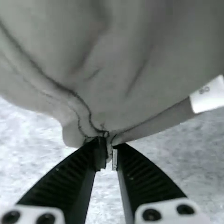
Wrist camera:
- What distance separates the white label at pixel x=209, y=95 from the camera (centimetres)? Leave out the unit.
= 10.2
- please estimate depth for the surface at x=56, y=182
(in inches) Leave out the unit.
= 3.6
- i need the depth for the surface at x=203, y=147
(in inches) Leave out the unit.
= 5.1
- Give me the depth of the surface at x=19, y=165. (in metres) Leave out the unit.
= 0.138
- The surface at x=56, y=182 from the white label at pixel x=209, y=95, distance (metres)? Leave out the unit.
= 0.081
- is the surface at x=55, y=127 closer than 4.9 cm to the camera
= No
